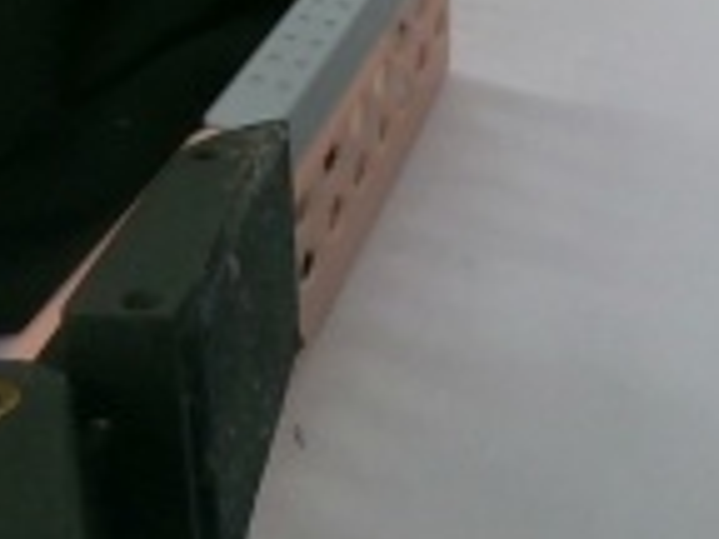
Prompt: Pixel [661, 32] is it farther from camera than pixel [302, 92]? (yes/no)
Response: Yes.

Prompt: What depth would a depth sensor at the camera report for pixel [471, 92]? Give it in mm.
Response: 293 millimeters.

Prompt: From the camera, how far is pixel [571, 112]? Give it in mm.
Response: 283 millimeters.

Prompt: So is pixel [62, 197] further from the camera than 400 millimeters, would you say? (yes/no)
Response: No.

